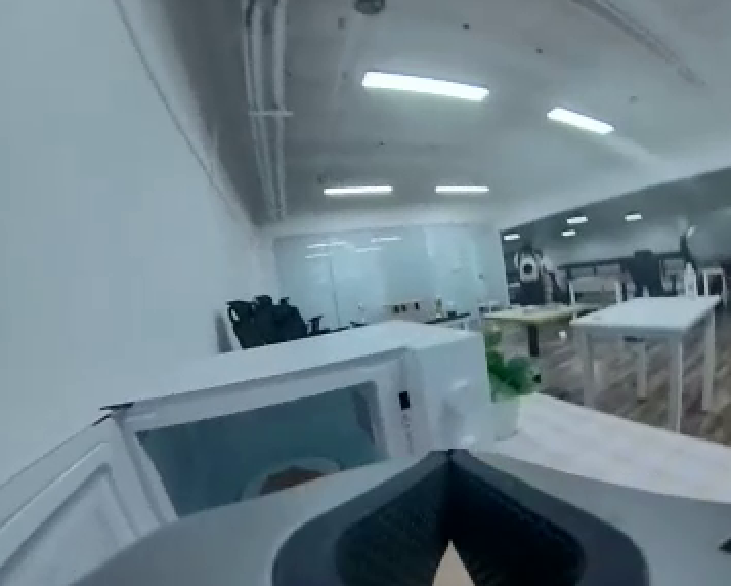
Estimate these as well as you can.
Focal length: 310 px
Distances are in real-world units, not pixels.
[INFO] distance between the point at x=453, y=261 and the point at x=474, y=166: 1.89 meters
[INFO] the point at x=664, y=404 ↔ the point at x=445, y=171 distance: 5.31 meters
[INFO] lens-to-point at x=664, y=404 distance: 1.39 meters
[INFO] the point at x=220, y=173 camera distance: 2.74 meters
[INFO] the point at x=453, y=261 z distance from camera: 5.49 meters
[INFO] distance from camera to the point at x=445, y=171: 5.63 meters
[INFO] depth at the point at x=492, y=277: 5.18 meters
[INFO] est. distance the point at x=492, y=277 to the point at x=406, y=185: 2.39 meters
